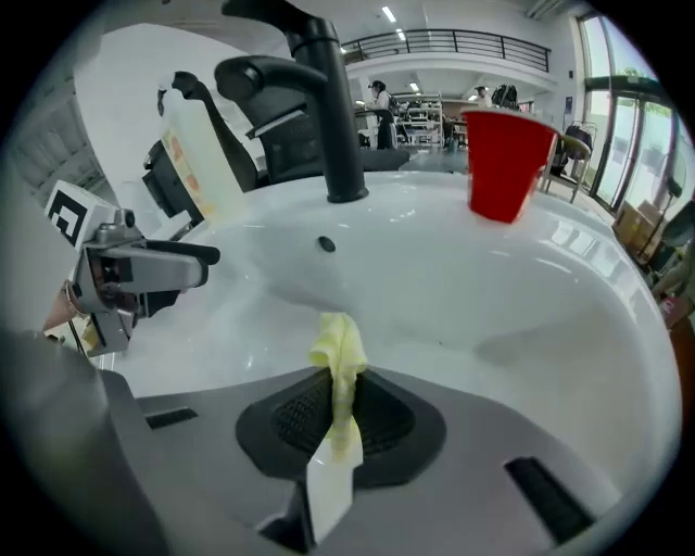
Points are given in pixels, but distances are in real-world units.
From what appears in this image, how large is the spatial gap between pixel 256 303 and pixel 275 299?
0.119 ft

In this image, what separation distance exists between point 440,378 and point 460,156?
382.6 cm

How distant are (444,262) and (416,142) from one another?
563.8 cm

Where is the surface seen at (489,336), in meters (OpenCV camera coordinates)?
(0.125, 0.046, 0.114)

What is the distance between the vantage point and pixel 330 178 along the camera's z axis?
0.139 m

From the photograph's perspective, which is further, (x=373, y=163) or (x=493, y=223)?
(x=373, y=163)

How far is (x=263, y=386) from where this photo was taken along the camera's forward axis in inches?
2.63

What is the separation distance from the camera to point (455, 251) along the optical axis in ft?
0.340

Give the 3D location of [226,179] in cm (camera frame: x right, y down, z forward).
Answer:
(-21.5, -18.6, 22.2)

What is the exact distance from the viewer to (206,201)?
214mm

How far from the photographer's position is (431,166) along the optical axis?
6.214ft

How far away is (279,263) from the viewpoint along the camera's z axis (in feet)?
0.660

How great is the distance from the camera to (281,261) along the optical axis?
0.644ft

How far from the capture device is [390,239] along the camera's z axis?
12.2 cm

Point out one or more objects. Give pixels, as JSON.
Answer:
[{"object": "cloth", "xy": [339, 359]}]

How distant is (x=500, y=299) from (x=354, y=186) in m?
0.157

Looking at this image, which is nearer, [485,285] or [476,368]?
[485,285]

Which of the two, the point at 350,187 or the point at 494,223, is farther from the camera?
the point at 350,187
